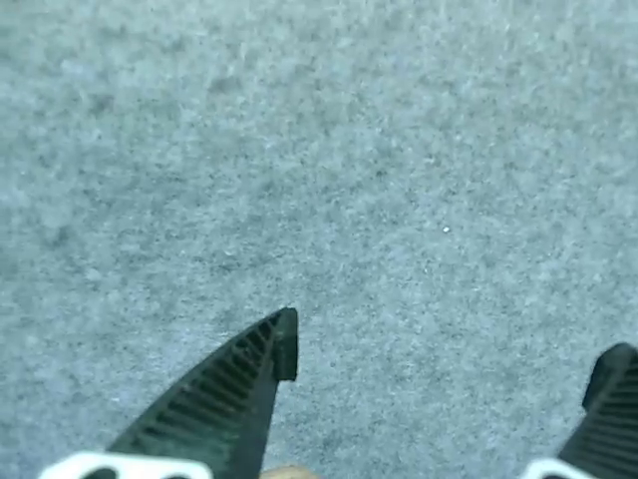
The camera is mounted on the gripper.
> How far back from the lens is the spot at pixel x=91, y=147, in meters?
roughly 0.159 m
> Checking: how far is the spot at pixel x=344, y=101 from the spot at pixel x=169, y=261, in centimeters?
roughly 8.7 cm
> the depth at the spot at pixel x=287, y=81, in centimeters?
roughly 16.2 cm
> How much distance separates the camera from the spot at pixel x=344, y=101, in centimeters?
roughly 16.4 cm
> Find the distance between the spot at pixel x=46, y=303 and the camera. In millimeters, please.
roughly 164 mm
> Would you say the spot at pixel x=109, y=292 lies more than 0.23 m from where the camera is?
no
